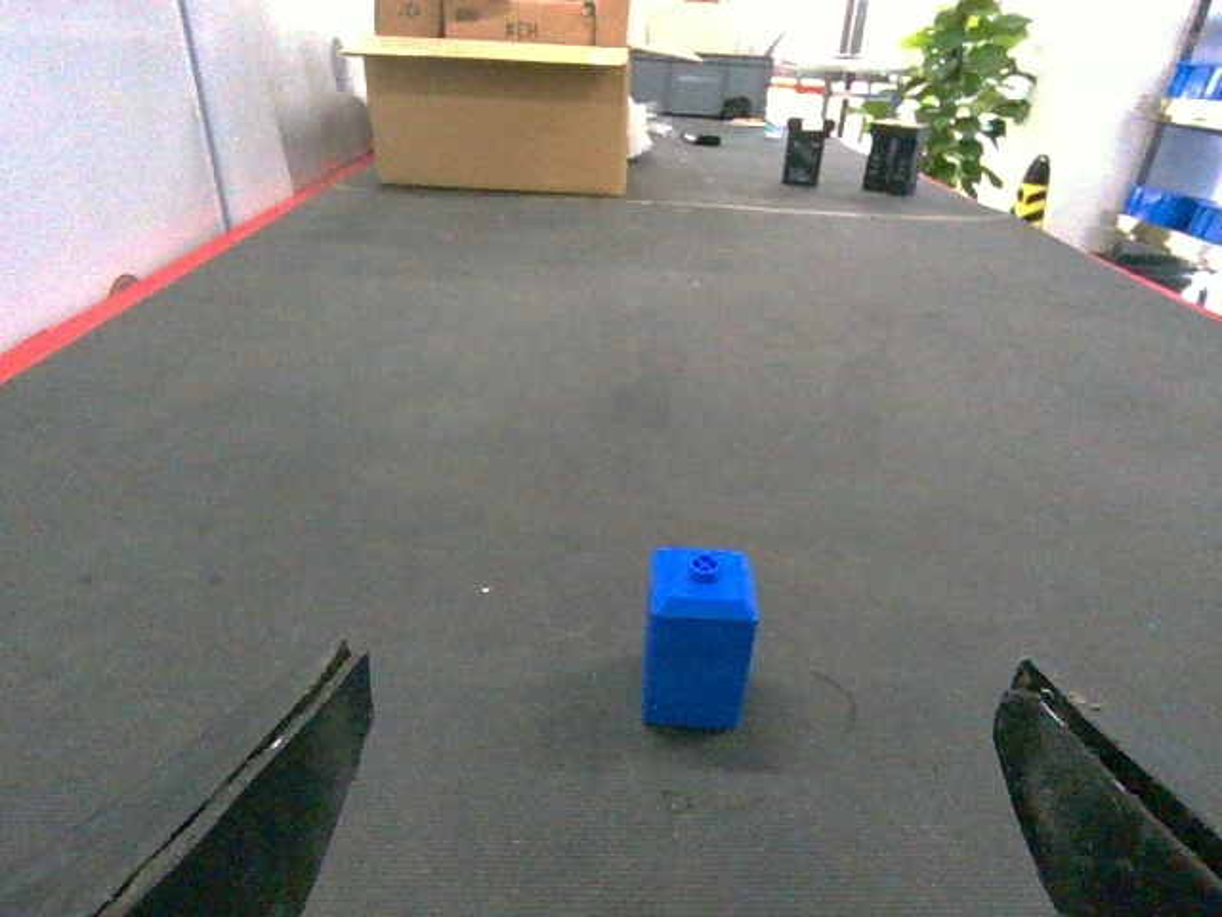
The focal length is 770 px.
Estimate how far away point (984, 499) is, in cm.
53.6
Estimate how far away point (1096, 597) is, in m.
0.45
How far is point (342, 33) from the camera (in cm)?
150.3
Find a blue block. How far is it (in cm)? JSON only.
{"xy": [701, 621], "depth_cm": 31.5}
